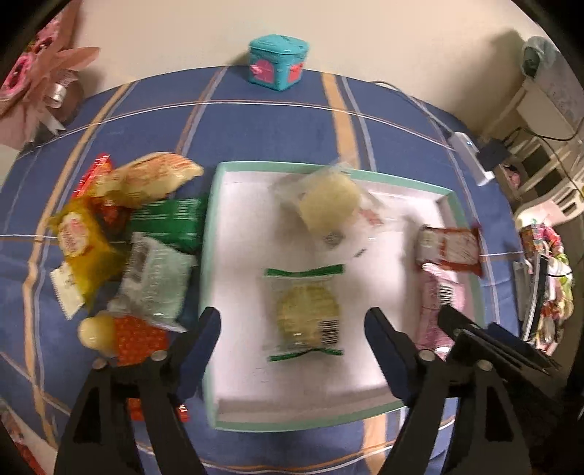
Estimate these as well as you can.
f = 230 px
distance camera to the spot at pixel (204, 111) = 26 cm.
depth at the spot at pixel (173, 317) = 15 cm.
the spot at pixel (434, 154) distance from viewpoint = 30 cm.
the spot at pixel (134, 349) distance from viewpoint = 14 cm.
